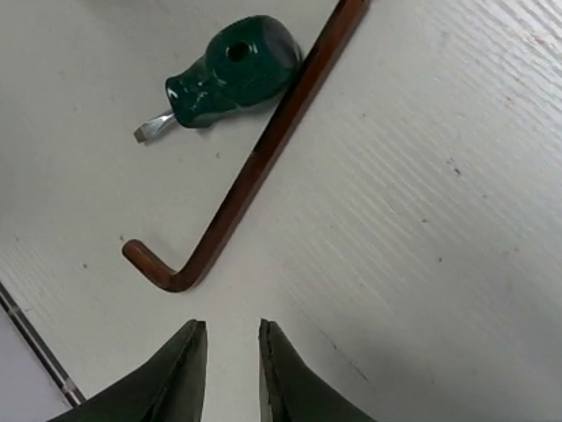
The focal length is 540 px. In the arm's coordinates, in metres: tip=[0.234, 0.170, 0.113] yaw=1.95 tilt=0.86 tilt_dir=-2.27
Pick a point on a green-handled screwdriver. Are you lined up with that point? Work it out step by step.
Green-handled screwdriver: at (251, 60)
Spot straight below the gripper: (349, 281)
Offset right in the image ≈ -0.033 m
Offset up in the image ≈ 0.091 m
Image right, in the arm's axes = (cos(yaw), sin(yaw)) = (cos(1.95), sin(1.95)) = (-0.370, 0.929)
Image up, in the arm's axes = (-sin(yaw), cos(yaw)) = (-0.929, -0.370)
Move = offset right × image right + offset up × image up = -0.033 × (-0.370, 0.929) + 0.091 × (-0.929, -0.370) = (-0.072, -0.064) m
New position = tip + move = (0.234, 0.170) + (-0.072, -0.064) = (0.162, 0.106) m
Length of the move = √((-0.072)² + (-0.064)²) = 0.096 m
Lined up (within 0.02 m)? 0.096 ≥ 0.02, so no
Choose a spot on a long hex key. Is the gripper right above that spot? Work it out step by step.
Long hex key: at (352, 6)
Spot straight below the gripper: (349, 281)
Offset right in the image ≈ 0.001 m
Offset up in the image ≈ 0.113 m
Image right, in the arm's axes = (cos(yaw), sin(yaw)) = (cos(1.95), sin(1.95)) = (-0.370, 0.929)
Image up, in the arm's axes = (-sin(yaw), cos(yaw)) = (-0.929, -0.370)
Move = offset right × image right + offset up × image up = 0.001 × (-0.370, 0.929) + 0.113 × (-0.929, -0.370) = (-0.105, -0.041) m
New position = tip + move = (0.234, 0.170) + (-0.105, -0.041) = (0.129, 0.129) m
Length of the move = √((-0.105)² + (-0.041)²) = 0.113 m
Lined up (within 0.02 m)? 0.113 ≥ 0.02, so no
